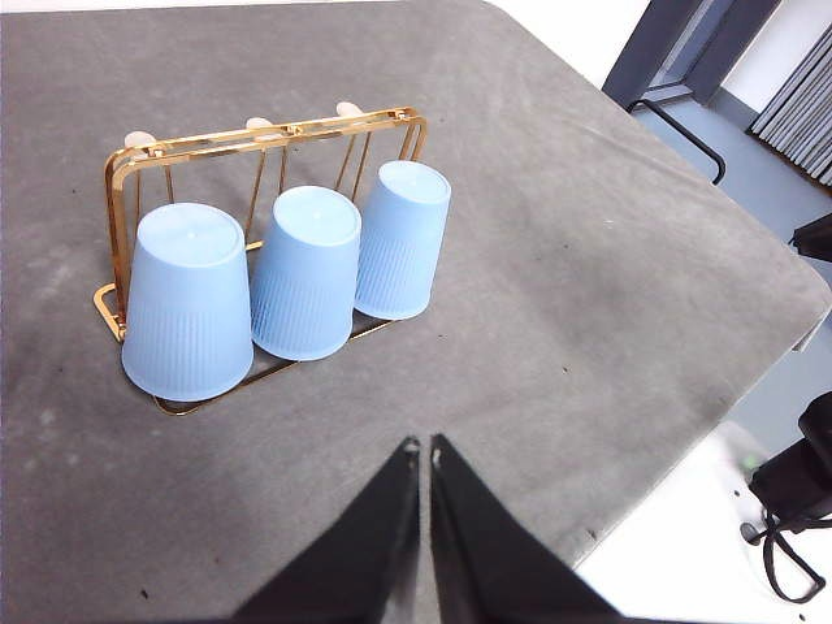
I'm curious how long the blue cup @ (189,351) is. Report lengths in cm. No need to be exact. 13
Could you tell me how far apart the top cup @ (406,211) and the blue cup @ (189,351) really are (cm)? No need to be exact. 18
What's the camera depth reading for the blue cup @ (189,351) (cm)? No need to be exact. 36
